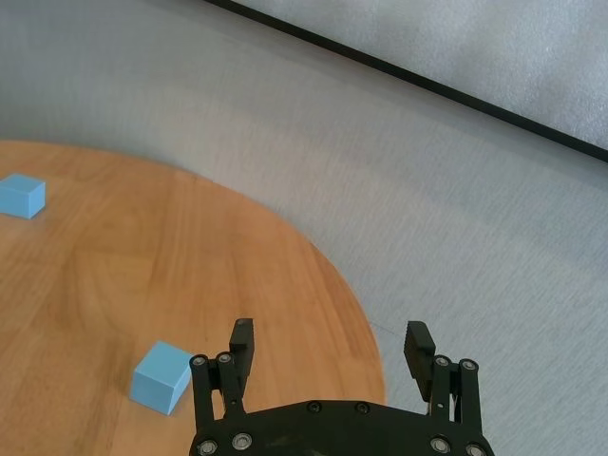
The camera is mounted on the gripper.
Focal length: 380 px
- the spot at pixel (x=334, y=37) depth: 44.8 cm.
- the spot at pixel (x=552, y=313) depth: 52.3 cm.
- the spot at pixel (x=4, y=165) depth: 44.0 cm.
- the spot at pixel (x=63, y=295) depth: 31.1 cm.
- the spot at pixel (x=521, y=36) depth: 40.1 cm.
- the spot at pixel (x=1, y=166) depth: 43.6 cm.
